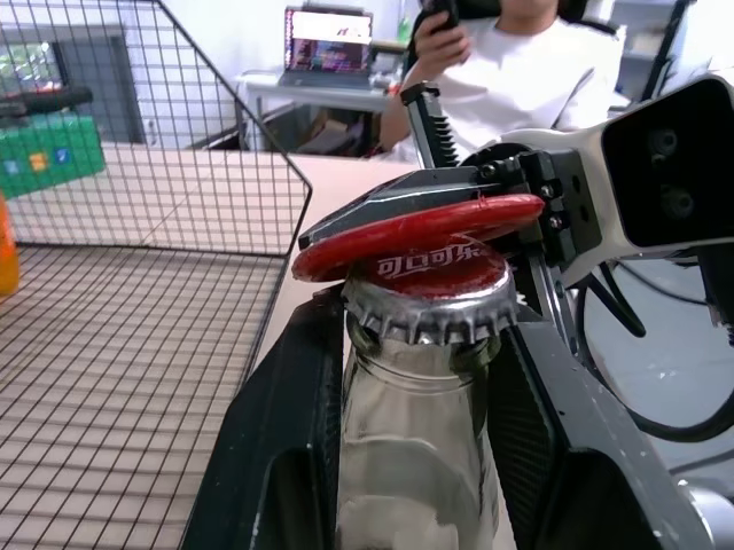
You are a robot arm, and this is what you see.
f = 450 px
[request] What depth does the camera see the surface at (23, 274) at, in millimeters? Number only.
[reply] 371
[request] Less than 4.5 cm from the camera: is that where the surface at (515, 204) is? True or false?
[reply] False
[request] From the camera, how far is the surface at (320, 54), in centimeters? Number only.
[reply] 154.6
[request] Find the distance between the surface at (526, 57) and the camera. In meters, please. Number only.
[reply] 0.893
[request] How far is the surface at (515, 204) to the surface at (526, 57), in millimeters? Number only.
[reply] 966
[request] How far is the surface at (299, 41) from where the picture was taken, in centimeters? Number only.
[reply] 152.4
